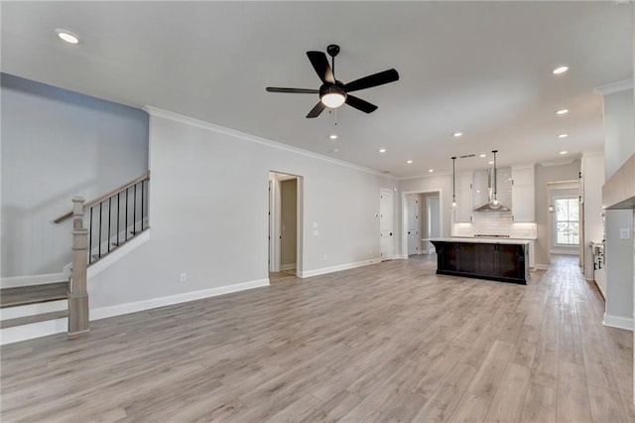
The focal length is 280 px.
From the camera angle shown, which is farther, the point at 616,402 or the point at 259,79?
the point at 259,79

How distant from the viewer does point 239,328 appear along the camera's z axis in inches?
135

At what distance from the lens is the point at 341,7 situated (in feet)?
7.25

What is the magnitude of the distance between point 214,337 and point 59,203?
3.52m

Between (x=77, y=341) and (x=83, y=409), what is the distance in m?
1.51

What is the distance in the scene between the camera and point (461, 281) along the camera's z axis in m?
6.14

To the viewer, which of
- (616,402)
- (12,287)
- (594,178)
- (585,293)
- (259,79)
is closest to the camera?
(616,402)

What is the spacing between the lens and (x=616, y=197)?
49.2 inches

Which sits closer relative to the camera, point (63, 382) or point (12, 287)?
point (63, 382)

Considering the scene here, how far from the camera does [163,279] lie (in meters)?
4.28

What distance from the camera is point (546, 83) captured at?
11.1ft

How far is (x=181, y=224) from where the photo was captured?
14.8ft

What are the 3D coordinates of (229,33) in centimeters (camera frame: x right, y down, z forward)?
(-80, -162, 252)

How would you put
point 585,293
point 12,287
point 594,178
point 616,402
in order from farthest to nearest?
point 594,178 > point 585,293 > point 12,287 > point 616,402

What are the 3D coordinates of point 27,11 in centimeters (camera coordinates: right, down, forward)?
(-241, -166, 229)

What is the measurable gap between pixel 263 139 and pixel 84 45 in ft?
10.4

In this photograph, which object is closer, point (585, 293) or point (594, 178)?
point (585, 293)

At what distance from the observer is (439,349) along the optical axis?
2865 mm

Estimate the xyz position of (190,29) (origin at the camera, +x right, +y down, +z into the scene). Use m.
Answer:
(-1.15, -1.64, 2.48)

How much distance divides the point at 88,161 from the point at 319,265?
16.4ft

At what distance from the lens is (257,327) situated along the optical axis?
3453mm

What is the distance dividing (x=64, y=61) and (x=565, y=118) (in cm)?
697

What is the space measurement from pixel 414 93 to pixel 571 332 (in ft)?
11.4
